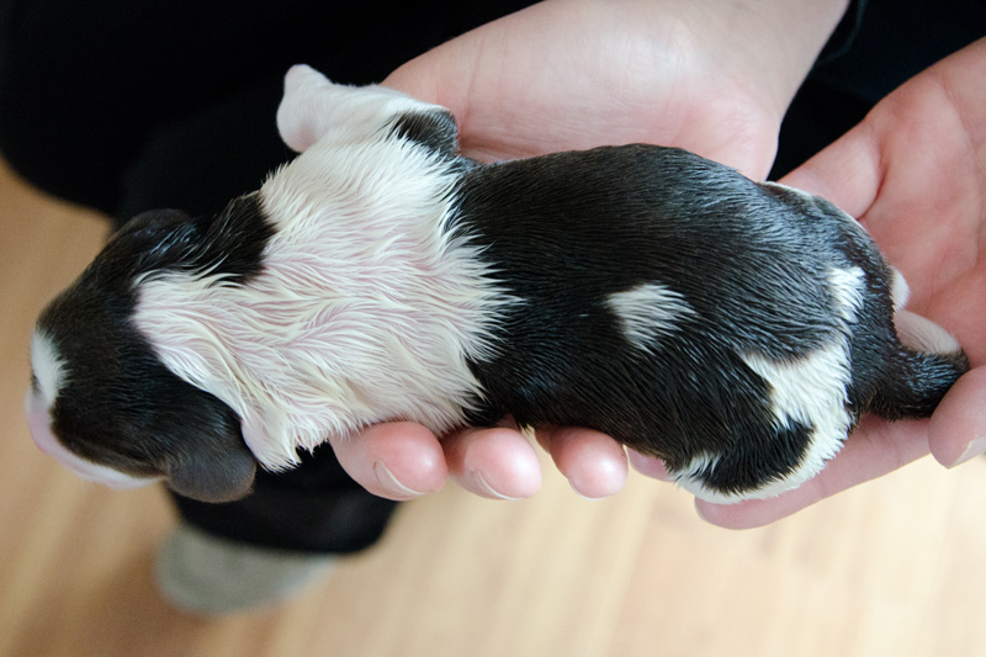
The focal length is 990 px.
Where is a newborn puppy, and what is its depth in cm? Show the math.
Position in the image: (478, 311)
Endpoints: (42, 318), (944, 333)
Size in pixels = √((944 − 42)² + (333 − 318)²) = 902 px
Actual size ≈ 17.0 cm
Distance from the camera = focal length × actual size / size in pixels = 990 × 17.0 / 902 = 18.7 cm
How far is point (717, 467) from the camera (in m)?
0.188
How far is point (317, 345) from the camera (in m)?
0.187
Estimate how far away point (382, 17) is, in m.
0.254
